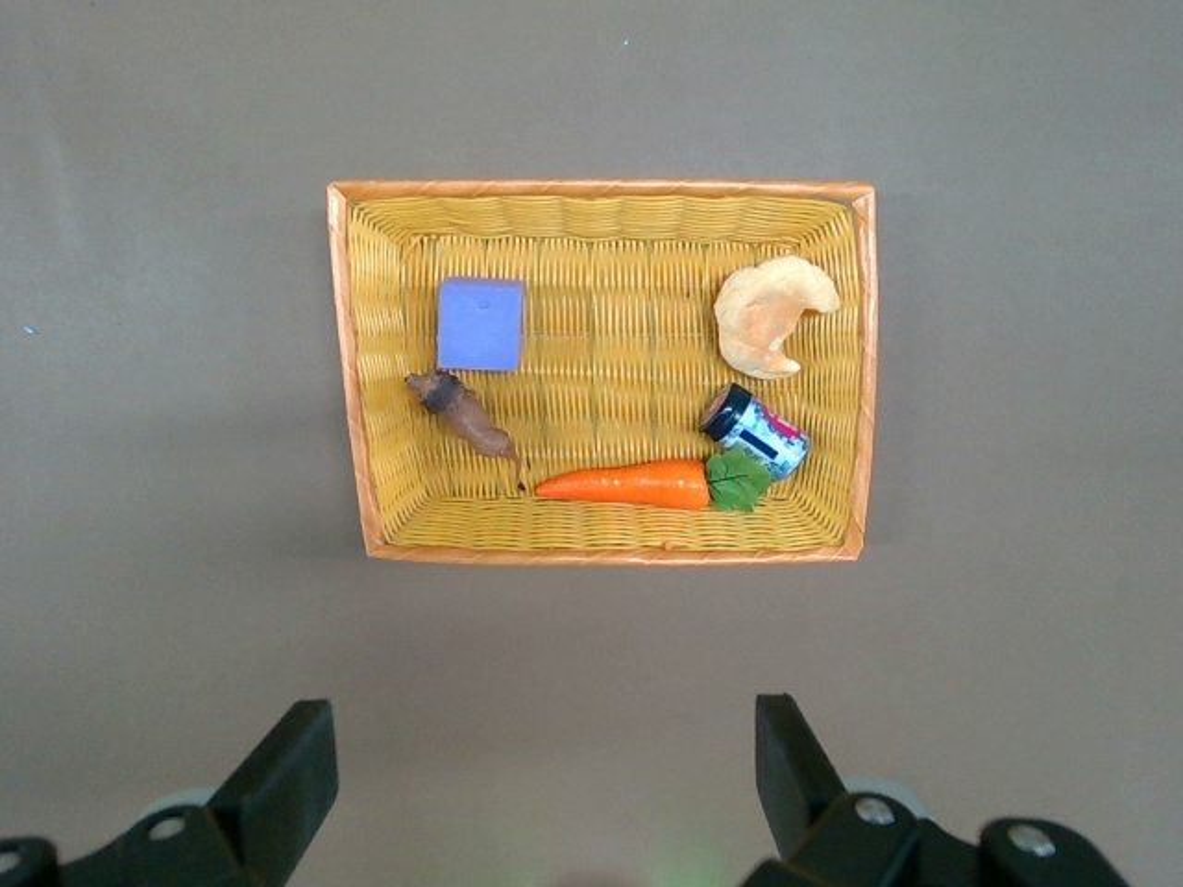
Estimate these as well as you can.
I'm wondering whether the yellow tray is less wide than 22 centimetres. no
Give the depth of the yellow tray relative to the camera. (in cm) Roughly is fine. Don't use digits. fifty-seven centimetres
